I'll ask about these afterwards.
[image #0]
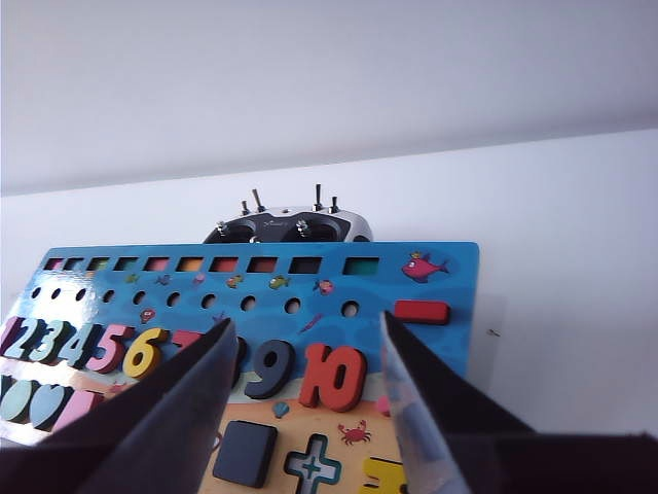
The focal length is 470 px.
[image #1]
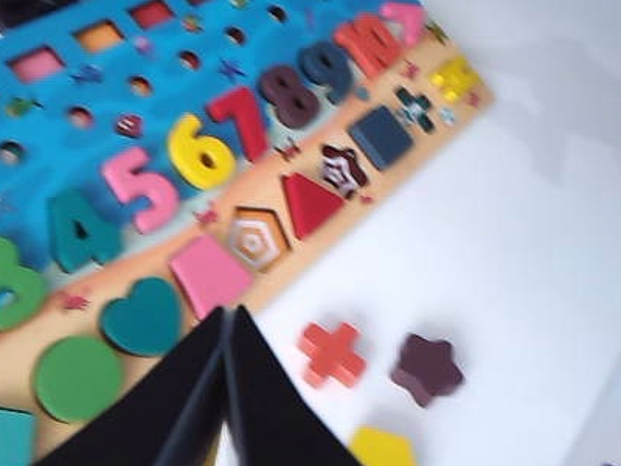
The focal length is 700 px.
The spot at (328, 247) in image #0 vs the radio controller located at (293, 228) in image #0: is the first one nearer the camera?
yes
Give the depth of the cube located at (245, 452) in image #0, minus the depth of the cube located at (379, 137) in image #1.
-16 centimetres
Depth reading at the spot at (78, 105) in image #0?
71 centimetres
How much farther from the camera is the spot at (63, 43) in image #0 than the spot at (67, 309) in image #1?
29 centimetres
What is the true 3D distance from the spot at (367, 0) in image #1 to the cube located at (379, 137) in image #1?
11 centimetres
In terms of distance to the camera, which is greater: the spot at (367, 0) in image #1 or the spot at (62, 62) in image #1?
the spot at (367, 0) in image #1
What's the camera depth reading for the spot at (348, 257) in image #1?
41 centimetres
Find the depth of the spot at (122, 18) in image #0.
59 centimetres
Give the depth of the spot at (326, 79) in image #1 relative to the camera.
45 centimetres
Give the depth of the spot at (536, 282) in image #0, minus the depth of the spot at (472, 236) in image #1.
-9 centimetres
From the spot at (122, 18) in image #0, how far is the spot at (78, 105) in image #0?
19 centimetres
